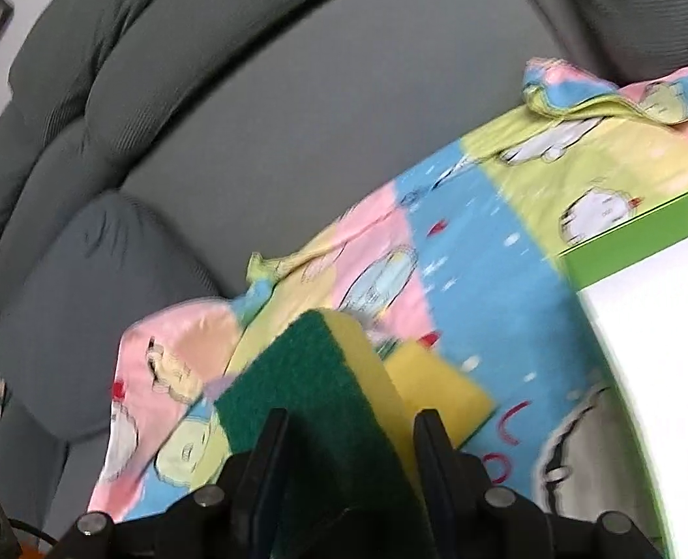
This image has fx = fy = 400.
Question: Pixel (591,124) vs pixel (305,10): is the first one farther from the camera? Return a boolean.
Answer: false

Question: For pixel (151,107) and pixel (415,272), whose distance to the camera is larger?
Answer: pixel (151,107)

Question: depth from camera for pixel (627,58)
(Unit: m)
Answer: 0.373 m

